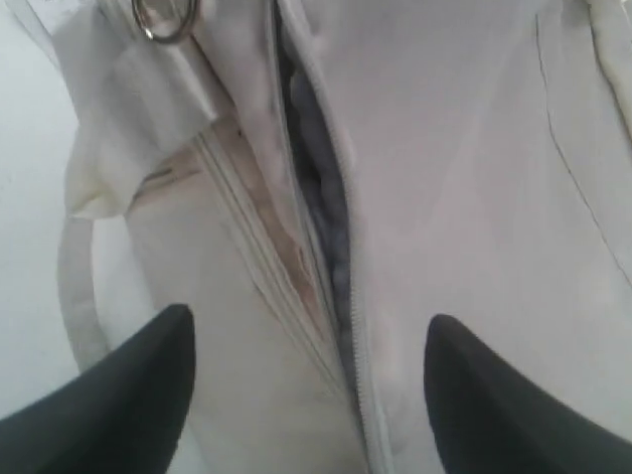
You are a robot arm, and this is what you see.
**Is point (498, 238) more remote from the camera than point (161, 130)? Answer yes or no.**
Yes

**In this picture, how far from the camera is point (595, 392)?**
0.304 meters

**Where along the depth axis is point (52, 262), counting from the camera?**
0.297 meters

**What's the depth to point (114, 10)?**
0.164 meters

**Checking: how far is point (179, 322) from my camera right now?**
0.104 meters

